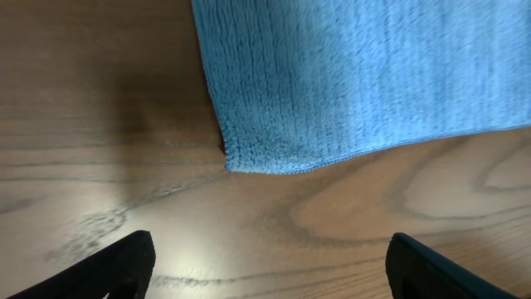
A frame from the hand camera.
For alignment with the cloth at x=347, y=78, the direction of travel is right.
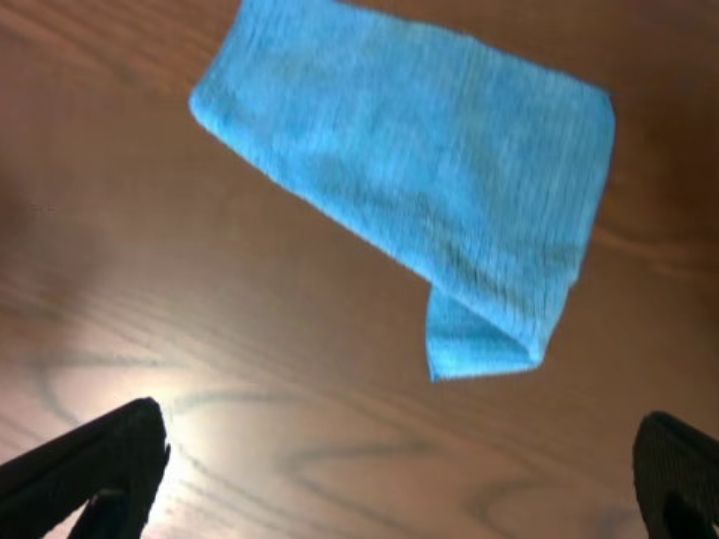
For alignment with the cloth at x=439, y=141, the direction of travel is right.
